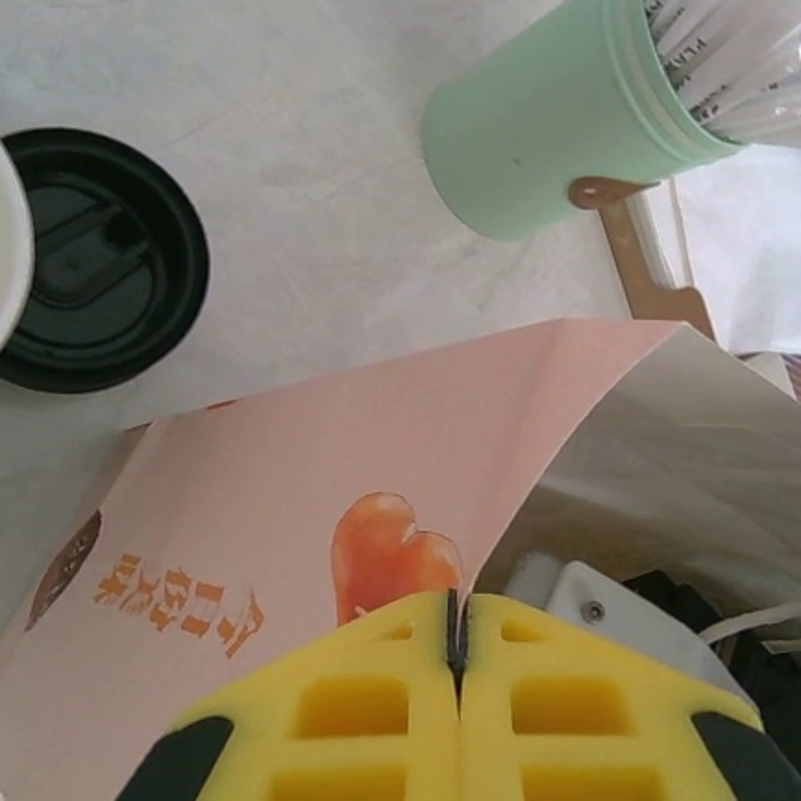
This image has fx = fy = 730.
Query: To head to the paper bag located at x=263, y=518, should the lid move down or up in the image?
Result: down
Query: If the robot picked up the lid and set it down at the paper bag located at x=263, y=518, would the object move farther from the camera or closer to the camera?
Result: closer
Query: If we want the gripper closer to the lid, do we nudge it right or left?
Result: left
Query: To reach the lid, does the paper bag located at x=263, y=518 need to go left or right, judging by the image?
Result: left
